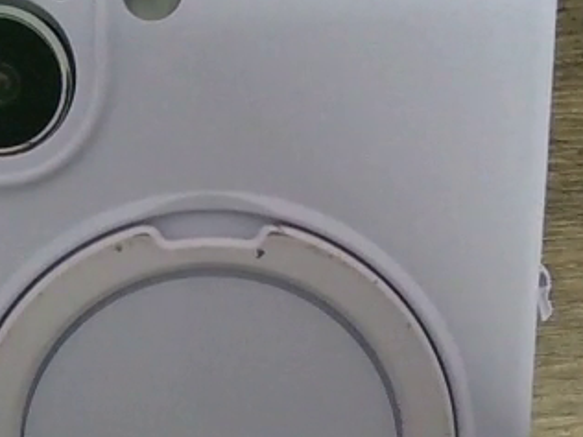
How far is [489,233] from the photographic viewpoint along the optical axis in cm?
7.8

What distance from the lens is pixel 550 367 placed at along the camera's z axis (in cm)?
9.7

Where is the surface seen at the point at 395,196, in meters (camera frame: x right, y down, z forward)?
(0.011, -0.002, 0.077)

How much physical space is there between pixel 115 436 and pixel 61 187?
27 mm

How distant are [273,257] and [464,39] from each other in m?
0.029

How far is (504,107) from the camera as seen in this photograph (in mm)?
77

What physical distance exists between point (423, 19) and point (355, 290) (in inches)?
1.11

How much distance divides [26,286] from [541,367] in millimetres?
66

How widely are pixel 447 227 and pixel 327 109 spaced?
18mm

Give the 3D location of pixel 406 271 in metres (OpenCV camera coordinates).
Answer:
(0.012, 0.006, 0.077)

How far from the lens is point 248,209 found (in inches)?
2.96

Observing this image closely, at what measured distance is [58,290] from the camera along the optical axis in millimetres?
73

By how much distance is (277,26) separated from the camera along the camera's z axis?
0.244 feet

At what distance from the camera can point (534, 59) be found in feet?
0.253

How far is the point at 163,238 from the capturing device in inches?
2.92

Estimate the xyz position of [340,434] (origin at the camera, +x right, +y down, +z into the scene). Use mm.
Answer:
(5, 23, 78)

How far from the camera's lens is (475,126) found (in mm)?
77
